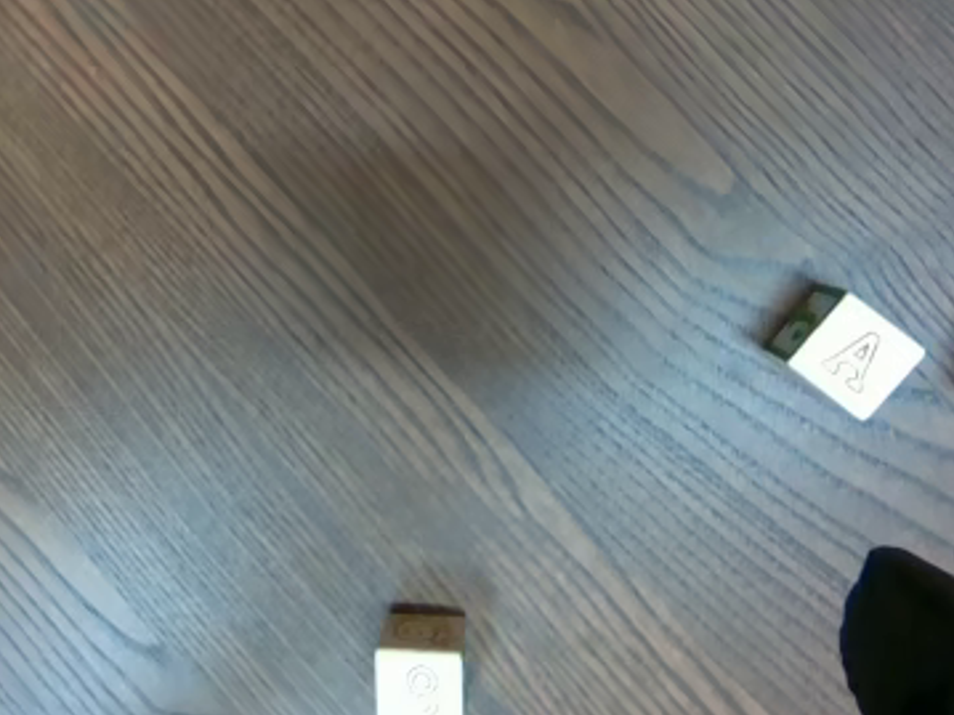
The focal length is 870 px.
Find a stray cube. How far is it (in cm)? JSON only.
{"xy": [418, 657], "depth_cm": 30.1}
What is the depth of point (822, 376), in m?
0.271
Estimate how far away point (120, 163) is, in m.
0.331
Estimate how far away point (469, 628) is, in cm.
32.7
